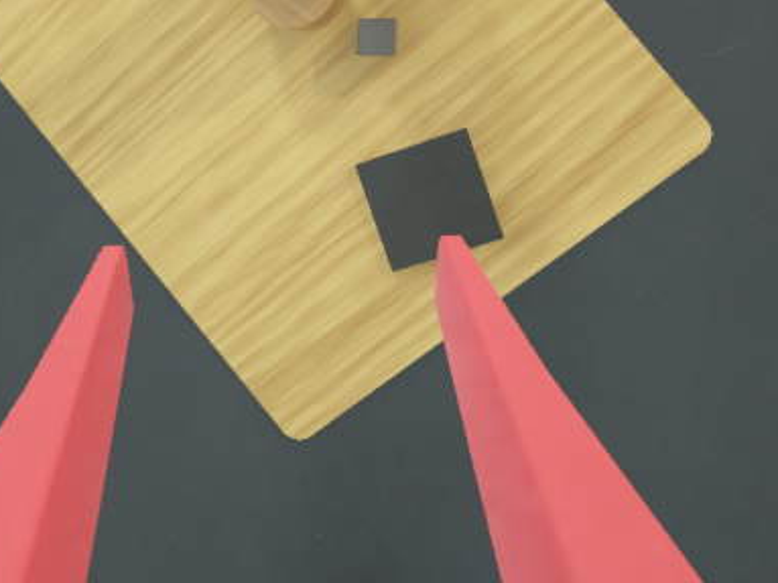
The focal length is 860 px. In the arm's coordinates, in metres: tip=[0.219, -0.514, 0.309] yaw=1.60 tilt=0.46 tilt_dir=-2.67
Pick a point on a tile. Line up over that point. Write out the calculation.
Tile: pixel (429, 198)
Spot straight below the gripper: (398, 146)
Error right in the picture ≈ 0.015 m
Error up in the picture ≈ -0.027 m
Picture right, in the arm's axes = (cos(yaw), sin(yaw)) = (cos(1.60), sin(1.60)) = (-0.029, 1.000)
Picture up, in the arm's axes = (-sin(yaw), cos(yaw)) = (-1.000, -0.029)
Move = error right × picture right + error up × picture up = 0.015 × (-0.029, 1.000) + (-0.027) × (-1.000, -0.029) = (0.027, 0.016) m
Goal = tip + move = (0.219, -0.514) + (0.027, 0.016) = (0.246, -0.498) m
Distance to move = √(0.027² + 0.016²) = 0.031 m
Lined up to begin with (within 0.02 m)? 0.031 ≥ 0.02, so no
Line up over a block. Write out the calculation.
Block: pixel (376, 37)
Spot straight below the gripper: (398, 146)
Error right in the picture ≈ -0.009 m
Error up in the picture ≈ 0.054 m
Picture right, in the arm's axes = (cos(yaw), sin(yaw)) = (cos(1.60), sin(1.60)) = (-0.029, 1.000)
Picture up, in the arm's axes = (-sin(yaw), cos(yaw)) = (-1.000, -0.029)
Move = error right × picture right + error up × picture up = -0.009 × (-0.029, 1.000) + 0.054 × (-1.000, -0.029) = (-0.054, -0.011) m
Goal = tip + move = (0.219, -0.514) + (-0.054, -0.011) = (0.165, -0.525) m
Distance to move = √((-0.054)² + (-0.011)²) = 0.055 m
Lined up to begin with (within 0.02 m)? 0.055 ≥ 0.02, so no
